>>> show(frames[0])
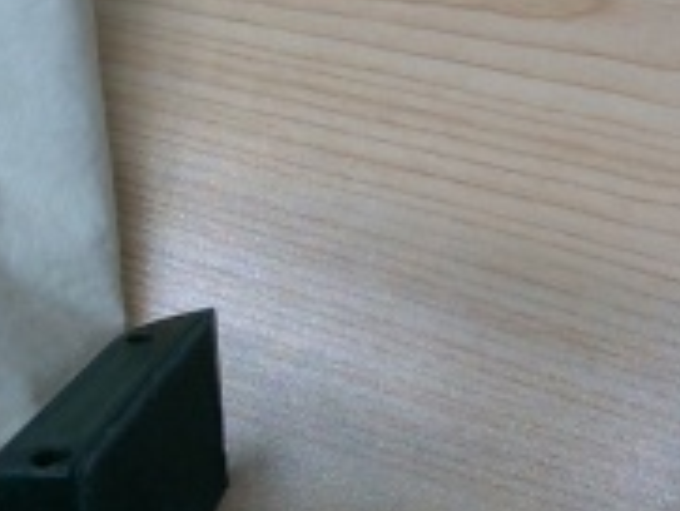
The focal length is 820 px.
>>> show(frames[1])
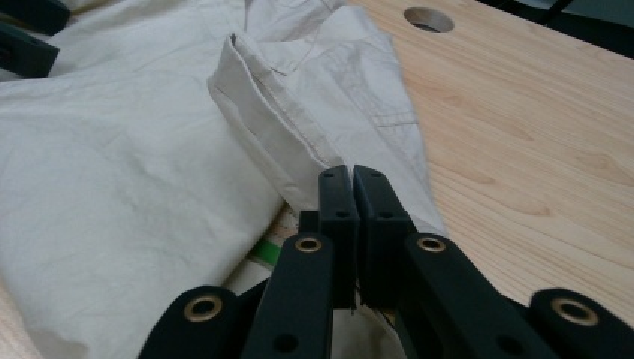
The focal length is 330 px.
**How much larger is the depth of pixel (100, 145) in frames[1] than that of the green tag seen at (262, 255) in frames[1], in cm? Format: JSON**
{"answer_cm": 3.0}

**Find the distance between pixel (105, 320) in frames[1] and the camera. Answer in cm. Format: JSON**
{"answer_cm": 11.8}

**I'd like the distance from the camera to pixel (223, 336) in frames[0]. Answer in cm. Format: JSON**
{"answer_cm": 11.2}

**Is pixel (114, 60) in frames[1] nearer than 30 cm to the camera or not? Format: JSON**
{"answer": true}

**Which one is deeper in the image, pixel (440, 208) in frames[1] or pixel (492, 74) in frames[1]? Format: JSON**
{"answer": "pixel (492, 74) in frames[1]"}

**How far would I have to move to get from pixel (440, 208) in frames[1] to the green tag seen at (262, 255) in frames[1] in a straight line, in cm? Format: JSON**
{"answer_cm": 9.5}

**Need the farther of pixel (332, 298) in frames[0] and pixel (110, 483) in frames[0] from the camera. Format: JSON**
{"answer": "pixel (332, 298) in frames[0]"}

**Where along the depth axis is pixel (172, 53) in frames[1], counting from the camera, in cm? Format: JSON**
{"answer_cm": 22.1}

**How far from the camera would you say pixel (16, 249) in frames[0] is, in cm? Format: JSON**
{"answer_cm": 9.7}

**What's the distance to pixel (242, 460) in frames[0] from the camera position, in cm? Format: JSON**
{"answer_cm": 10.4}

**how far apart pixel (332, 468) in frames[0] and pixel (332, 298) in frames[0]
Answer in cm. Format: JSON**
{"answer_cm": 2.5}

